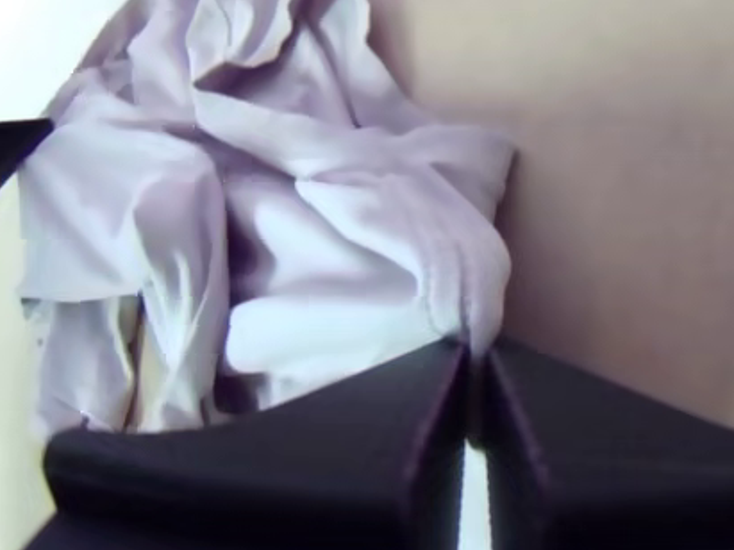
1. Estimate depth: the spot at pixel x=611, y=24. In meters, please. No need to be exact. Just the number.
0.20
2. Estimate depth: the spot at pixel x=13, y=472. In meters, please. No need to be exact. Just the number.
0.45
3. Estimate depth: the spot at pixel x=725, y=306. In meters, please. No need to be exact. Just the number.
0.15
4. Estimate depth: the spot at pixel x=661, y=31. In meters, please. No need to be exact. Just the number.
0.18
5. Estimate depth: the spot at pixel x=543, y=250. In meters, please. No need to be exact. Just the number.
0.19
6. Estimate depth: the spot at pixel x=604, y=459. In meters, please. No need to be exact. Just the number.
0.05
